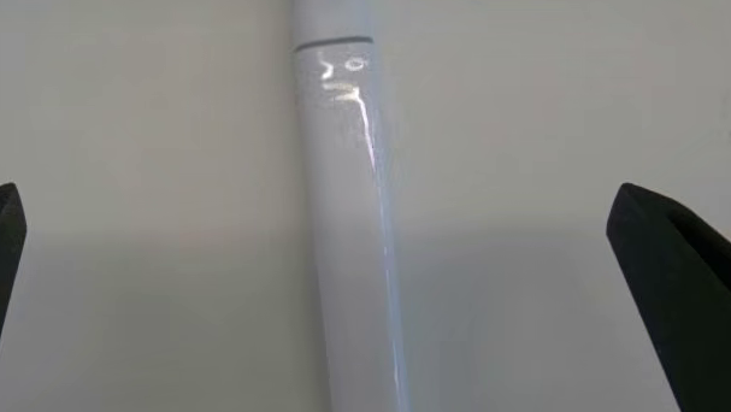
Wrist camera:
What distance separates pixel (705, 0) from the camera? Answer in cm. Leave out the unit. -> 17.8
I'd like to know the distance between pixel (35, 362) and pixel (553, 223). Answer in cm. Leave out the unit. -> 11.7
Please tell me the depth of pixel (361, 217) as seen from the camera. Answer in cm. Leave out the unit. -> 16.4
How much distance separates the camera from pixel (319, 83)? Answer in cm. Leave out the unit. -> 16.2
Say the depth of pixel (553, 223). Answer in cm. Leave out the unit. -> 17.4
